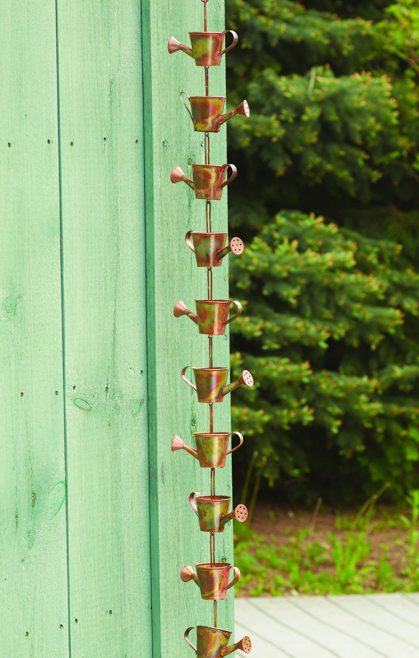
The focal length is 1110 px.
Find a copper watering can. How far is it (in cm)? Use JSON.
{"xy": [204, 46], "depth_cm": 220.5}
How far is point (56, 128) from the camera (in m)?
2.27
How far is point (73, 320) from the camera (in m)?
2.28
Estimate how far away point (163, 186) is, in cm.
236.0
